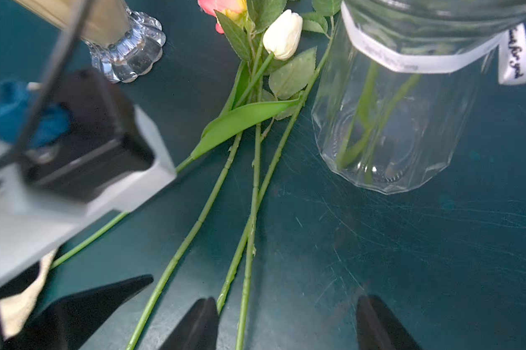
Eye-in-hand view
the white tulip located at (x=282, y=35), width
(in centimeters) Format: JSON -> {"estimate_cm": 3.2}
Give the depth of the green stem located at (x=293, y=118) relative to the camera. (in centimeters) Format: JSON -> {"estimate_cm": 27.9}
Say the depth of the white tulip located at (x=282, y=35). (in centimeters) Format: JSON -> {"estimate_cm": 27.6}
